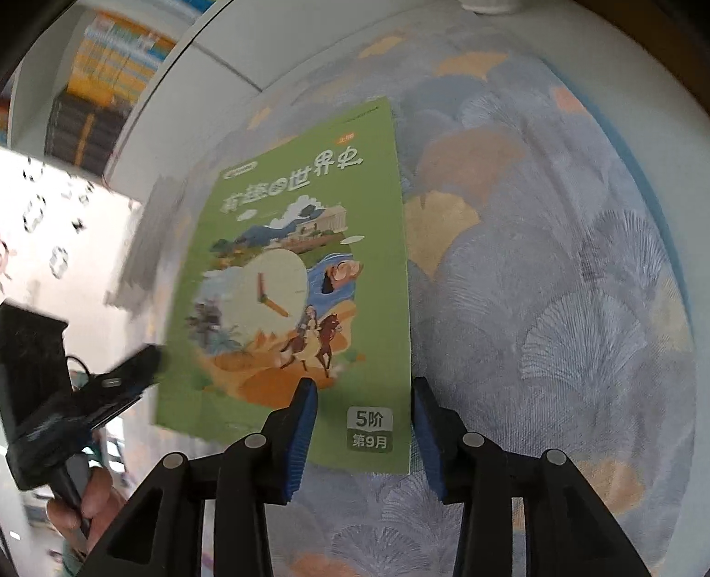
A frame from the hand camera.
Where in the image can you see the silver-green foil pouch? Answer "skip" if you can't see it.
skip
Give a pixel on a thin green book, and its distance along the optical axis in cm. Answer "skip" if you can't see it.
(301, 245), 18.0 cm
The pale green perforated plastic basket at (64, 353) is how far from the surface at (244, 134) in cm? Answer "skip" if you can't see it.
skip
